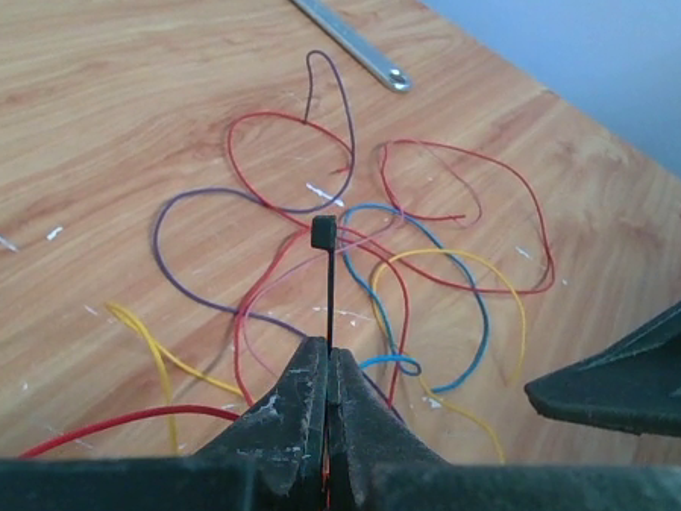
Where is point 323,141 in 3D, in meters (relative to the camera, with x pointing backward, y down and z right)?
(-0.403, -0.076, -0.011)

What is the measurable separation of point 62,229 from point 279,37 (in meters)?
0.278

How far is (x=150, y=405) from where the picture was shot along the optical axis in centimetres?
22.9

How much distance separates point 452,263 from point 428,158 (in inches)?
4.25

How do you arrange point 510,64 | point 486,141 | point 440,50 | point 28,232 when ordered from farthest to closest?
1. point 510,64
2. point 440,50
3. point 486,141
4. point 28,232

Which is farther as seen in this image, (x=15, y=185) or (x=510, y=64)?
(x=510, y=64)

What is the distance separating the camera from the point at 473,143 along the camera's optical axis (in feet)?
1.591

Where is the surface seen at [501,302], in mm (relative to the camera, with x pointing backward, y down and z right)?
(-357, 28, 96)

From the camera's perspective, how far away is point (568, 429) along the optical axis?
0.306 meters

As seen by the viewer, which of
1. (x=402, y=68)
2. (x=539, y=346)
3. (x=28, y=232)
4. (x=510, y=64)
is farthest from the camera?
(x=510, y=64)

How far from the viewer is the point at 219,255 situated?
0.977 feet

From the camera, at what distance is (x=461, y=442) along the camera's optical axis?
0.275m

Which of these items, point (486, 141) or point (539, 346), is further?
point (486, 141)

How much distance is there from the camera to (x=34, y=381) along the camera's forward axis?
218 mm

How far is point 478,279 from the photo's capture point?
36.3 centimetres

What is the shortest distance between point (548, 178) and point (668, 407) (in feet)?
1.190

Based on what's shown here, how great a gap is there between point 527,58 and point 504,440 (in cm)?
53.9

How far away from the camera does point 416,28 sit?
60.9cm

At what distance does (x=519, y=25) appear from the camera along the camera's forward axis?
690 millimetres

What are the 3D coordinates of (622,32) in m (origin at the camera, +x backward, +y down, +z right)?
(-0.641, -0.236, 0.299)

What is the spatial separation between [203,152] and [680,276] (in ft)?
1.222

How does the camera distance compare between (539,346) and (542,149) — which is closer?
(539,346)
